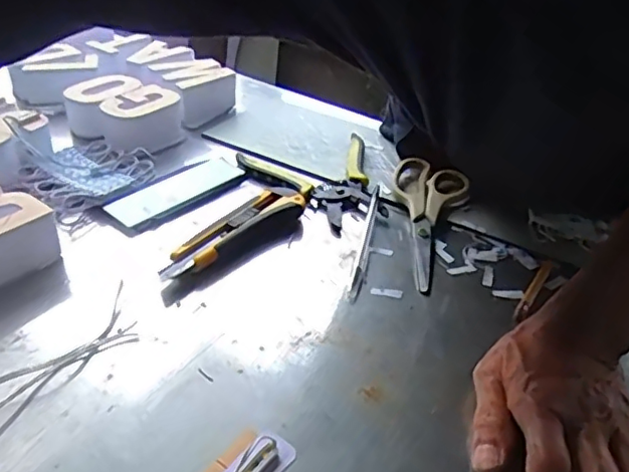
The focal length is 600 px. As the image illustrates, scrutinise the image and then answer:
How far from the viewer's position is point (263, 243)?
511 mm

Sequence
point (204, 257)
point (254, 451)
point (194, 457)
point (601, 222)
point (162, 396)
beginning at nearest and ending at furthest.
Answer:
point (254, 451) → point (194, 457) → point (162, 396) → point (204, 257) → point (601, 222)

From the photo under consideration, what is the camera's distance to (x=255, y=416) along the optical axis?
365 millimetres

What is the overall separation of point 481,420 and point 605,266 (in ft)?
0.45

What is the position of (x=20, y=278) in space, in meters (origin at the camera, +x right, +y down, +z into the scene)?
(-0.226, 0.033, 0.458)

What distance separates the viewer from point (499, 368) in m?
0.37

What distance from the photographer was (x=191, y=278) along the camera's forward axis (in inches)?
18.17

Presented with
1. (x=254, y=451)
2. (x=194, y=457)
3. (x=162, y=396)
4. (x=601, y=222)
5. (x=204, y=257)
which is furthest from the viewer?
(x=601, y=222)

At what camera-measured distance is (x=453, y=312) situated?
0.46 meters

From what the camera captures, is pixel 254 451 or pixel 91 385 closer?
pixel 254 451

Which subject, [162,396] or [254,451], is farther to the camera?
[162,396]

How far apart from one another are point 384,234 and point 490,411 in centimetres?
20.6

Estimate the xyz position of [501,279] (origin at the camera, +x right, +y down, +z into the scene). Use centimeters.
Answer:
(15.5, 3.6, 49.2)

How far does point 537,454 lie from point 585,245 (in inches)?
10.74

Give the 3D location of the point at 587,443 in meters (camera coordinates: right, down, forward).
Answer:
(0.144, 0.110, 0.315)

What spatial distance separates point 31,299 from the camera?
1.482ft

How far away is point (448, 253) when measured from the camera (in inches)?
20.62

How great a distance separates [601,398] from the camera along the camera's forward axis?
13.63 inches

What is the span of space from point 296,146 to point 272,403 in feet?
1.18

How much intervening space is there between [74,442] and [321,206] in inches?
11.99

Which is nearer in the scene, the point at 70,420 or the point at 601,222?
the point at 70,420

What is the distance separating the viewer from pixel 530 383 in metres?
0.35
